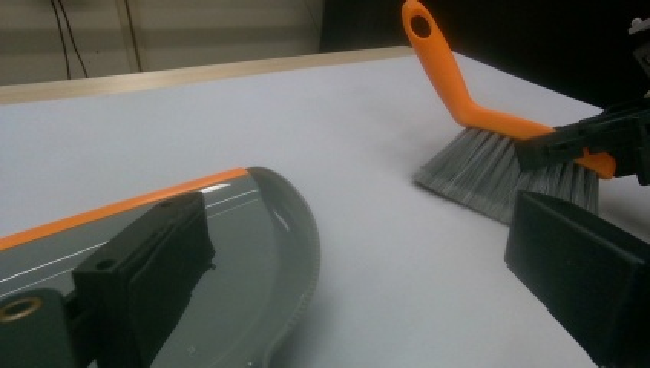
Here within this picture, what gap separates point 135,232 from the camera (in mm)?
73

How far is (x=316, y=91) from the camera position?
1.321 ft

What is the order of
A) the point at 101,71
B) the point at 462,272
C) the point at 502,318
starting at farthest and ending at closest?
the point at 101,71 → the point at 462,272 → the point at 502,318

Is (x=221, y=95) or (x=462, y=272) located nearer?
(x=462, y=272)

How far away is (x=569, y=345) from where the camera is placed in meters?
0.182

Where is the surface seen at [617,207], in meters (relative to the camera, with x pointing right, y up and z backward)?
(0.264, -0.021, -0.298)

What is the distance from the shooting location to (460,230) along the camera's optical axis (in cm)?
24.3

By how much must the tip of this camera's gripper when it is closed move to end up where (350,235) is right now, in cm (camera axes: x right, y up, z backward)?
(0.7, -2.7, -11.0)

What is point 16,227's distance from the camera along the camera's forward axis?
0.189 meters

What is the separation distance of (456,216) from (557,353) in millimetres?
104

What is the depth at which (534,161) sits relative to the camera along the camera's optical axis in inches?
9.57

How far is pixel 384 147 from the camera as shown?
12.62 inches

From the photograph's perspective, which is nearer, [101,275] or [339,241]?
[101,275]

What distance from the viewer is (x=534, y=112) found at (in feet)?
1.487

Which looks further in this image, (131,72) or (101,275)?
(131,72)

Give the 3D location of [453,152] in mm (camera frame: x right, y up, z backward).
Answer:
(106, 26, -277)

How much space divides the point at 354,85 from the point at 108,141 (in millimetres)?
291

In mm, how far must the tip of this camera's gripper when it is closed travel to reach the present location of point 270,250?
104

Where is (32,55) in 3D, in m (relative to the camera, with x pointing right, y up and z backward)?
(-0.919, 0.403, -1.039)

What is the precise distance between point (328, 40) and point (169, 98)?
1.371 m

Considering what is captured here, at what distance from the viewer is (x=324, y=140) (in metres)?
0.315

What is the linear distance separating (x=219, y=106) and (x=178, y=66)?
4.106 feet

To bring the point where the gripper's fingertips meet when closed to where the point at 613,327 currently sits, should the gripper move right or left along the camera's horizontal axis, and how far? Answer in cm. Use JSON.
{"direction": "right", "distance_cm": 4.1}

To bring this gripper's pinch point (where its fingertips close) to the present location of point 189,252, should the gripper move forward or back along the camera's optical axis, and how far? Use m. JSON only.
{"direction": "back", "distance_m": 0.030}

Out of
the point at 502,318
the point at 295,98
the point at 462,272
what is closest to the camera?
the point at 502,318

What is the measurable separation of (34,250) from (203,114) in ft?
0.607
